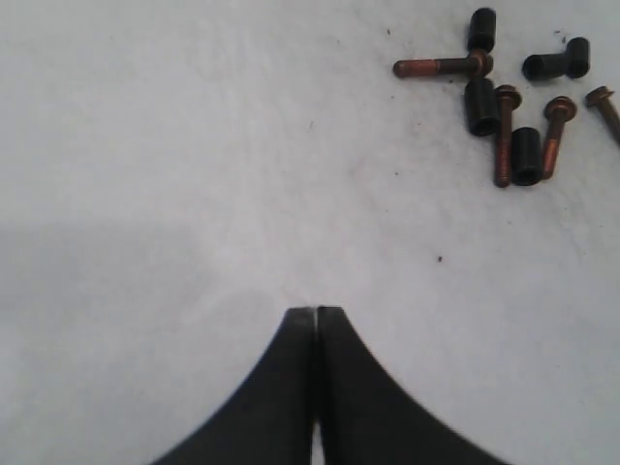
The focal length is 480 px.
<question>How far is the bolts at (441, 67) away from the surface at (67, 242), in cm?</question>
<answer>approx. 23.1 cm</answer>
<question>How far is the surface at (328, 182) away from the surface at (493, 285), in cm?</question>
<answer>approx. 9.9 cm</answer>
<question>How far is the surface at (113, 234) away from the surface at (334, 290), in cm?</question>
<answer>approx. 8.8 cm</answer>
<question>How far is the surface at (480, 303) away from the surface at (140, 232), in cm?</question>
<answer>approx. 15.9 cm</answer>
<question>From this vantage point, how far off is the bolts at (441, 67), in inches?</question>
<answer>approx. 11.6 in</answer>
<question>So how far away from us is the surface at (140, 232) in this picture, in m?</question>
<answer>approx. 0.174 m</answer>
